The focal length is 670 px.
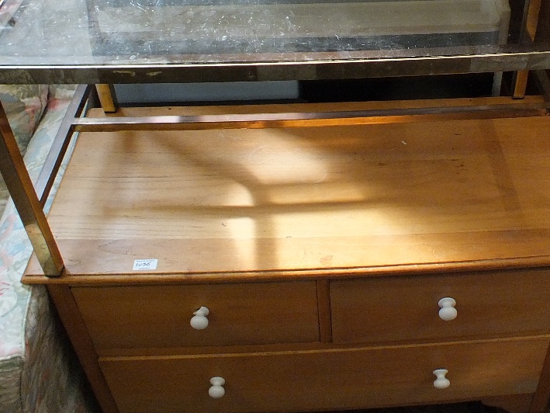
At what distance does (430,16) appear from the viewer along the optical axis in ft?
2.86

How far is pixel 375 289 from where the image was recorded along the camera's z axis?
1054 millimetres

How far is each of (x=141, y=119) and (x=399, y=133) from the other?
47cm

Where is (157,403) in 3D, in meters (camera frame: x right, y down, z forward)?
(-0.21, 0.36, 1.24)

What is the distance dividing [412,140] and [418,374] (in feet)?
1.38

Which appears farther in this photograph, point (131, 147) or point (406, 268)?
point (131, 147)

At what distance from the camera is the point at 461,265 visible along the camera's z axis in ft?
3.28

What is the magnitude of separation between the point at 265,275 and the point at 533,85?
0.71 metres

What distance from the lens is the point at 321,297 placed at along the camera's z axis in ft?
3.48

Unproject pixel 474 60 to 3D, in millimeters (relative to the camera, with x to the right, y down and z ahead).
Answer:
(231, -170, 766)

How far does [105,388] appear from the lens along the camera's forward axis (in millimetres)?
1216

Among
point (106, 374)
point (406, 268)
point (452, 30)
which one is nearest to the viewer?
point (452, 30)

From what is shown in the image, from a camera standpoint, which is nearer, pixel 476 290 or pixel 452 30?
pixel 452 30

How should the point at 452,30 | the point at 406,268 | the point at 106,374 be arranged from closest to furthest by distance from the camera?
the point at 452,30, the point at 406,268, the point at 106,374

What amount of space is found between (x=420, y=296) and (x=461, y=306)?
0.07 metres

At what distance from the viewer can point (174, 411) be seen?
4.15 ft

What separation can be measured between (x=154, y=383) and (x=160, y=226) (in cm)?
30

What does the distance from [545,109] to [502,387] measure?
1.69 ft

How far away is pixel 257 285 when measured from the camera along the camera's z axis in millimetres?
1049

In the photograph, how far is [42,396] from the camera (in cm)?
108

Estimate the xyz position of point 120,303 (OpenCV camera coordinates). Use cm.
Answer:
(-24, 15, 107)

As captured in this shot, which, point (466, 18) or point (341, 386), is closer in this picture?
point (466, 18)

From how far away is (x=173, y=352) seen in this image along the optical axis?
1157 mm
